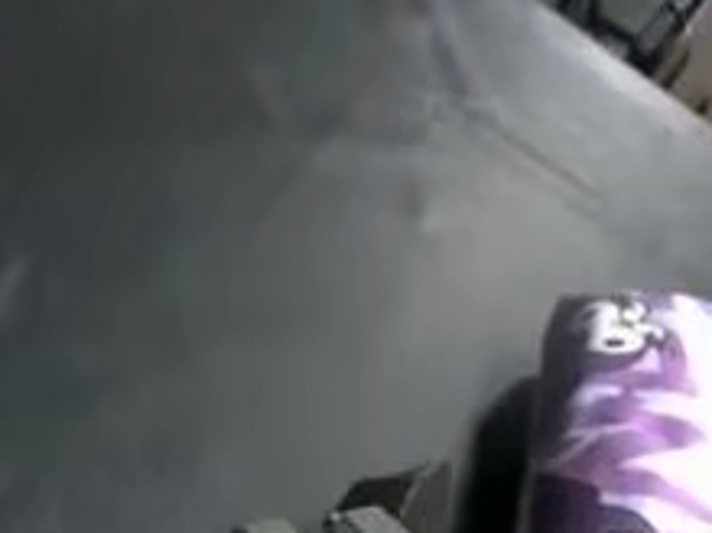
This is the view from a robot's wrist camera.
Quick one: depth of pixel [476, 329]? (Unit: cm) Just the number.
29.1

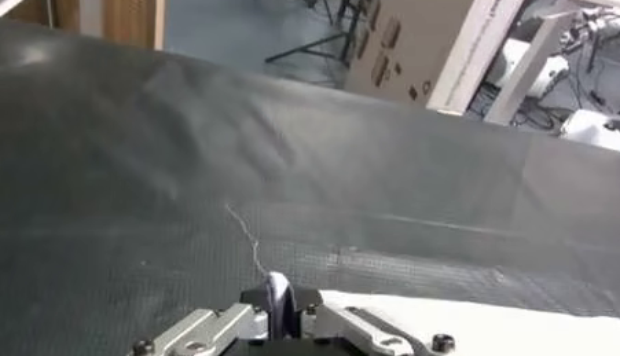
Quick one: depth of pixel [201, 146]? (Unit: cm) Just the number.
30.2

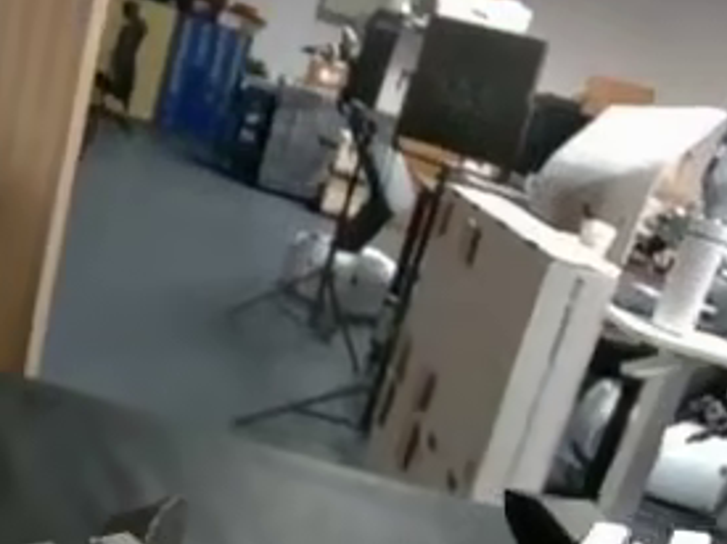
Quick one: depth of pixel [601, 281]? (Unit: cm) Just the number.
129.9

